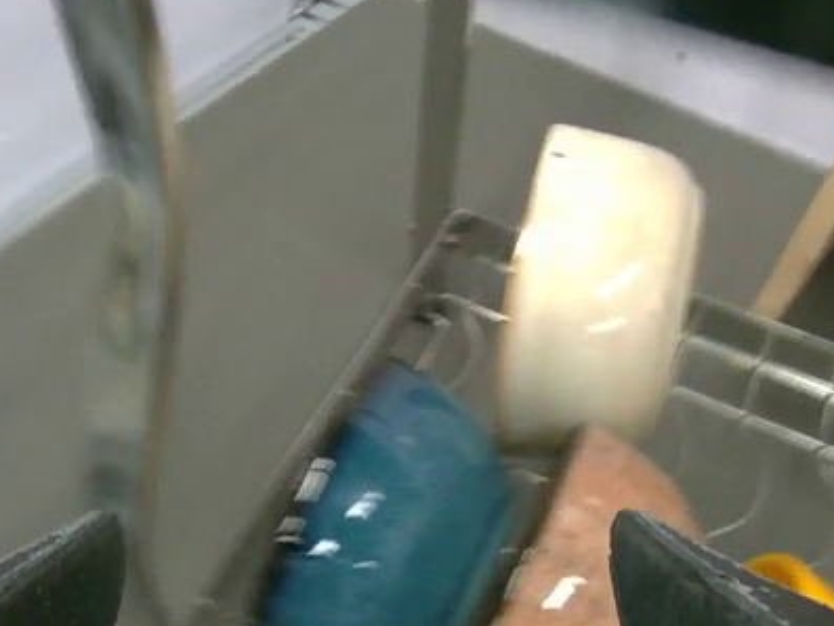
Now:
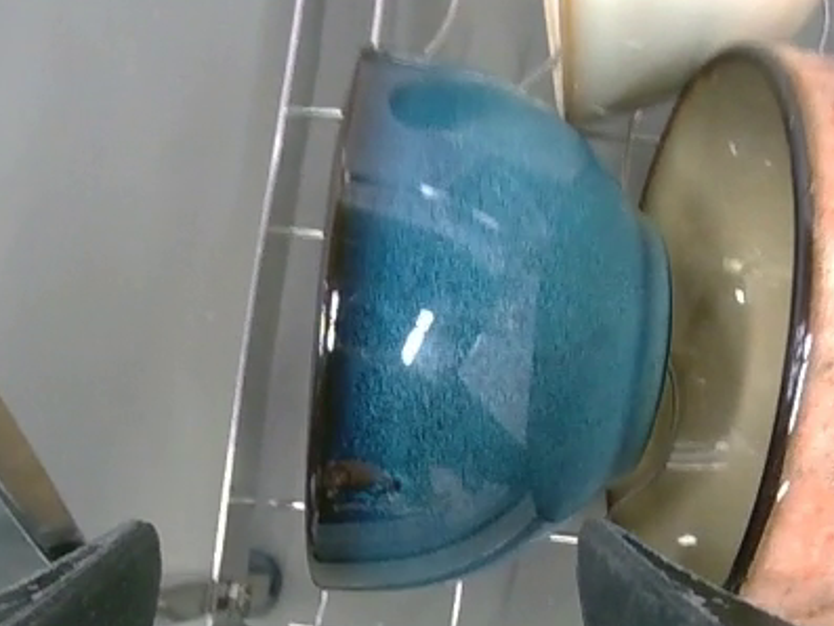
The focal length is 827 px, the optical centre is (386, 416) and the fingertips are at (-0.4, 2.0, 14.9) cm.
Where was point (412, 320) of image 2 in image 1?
[361, 494]
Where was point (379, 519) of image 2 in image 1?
[299, 601]
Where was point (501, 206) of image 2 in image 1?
[434, 461]
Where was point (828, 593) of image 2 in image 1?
out of view
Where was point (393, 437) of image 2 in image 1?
[323, 556]
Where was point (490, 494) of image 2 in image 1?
[366, 612]
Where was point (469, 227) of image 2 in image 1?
[416, 464]
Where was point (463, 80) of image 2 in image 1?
[445, 396]
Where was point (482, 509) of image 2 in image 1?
[358, 620]
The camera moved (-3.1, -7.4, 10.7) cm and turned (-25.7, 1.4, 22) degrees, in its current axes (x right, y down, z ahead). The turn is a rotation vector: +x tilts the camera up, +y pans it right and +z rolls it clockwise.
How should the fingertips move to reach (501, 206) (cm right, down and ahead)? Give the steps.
Match in image 1: (434, 461)
Lens distortion: small
Corrected for the turn = (434, 461) rotated by (25.7, -1.4, -22) degrees = (356, 62)
Parallax in x = 356 − 501 = -145 px
Pixels from centre = 356 − 386 = -30 px
Depth = (focal length × move right − pixels from centre × move ahead) / parallax = (827 × (-3.1) − (-30) × 10.7) / (-145) = (-2563.7 − (-321)) / (-145) = -2242.7 / (-145) = 15.5 cm
Right of the camera = (x − centre x) × depth / focal length = (501 − 386) × 15.5 / 827 = 2.2 cm
Down from the camera = (y − centre y) × depth / focal length = (206 − 416) × 15.5 / 827 = -3.9 cm
From the fingertips = (right, down, depth) − fingertips = (2.2, -3.9, 15.5) − (-0.4, 2.0, 14.9) = (2.6, -5.9, 0.6) cm
Between the fingers? no
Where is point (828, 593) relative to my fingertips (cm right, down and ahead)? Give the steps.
Match in image 1: out of view, so can't triangulate
Estimated depth ≈ 13.7 cm
Right of the camera = (x − centre x) × depth / focal length = (828 − 386) × 13.7 / 827 = 7.3 cm
Down from the camera = (y − centre y) × depth / focal length = (593 − 416) × 13.7 / 827 = 2.9 cm
From the fingertips = (right, down, depth) − fingertips = (7.3, 2.9, 13.7) − (-0.4, 2.0, 14.9) = (7.7, 0.9, -1.2) cm
Between the fingers? no
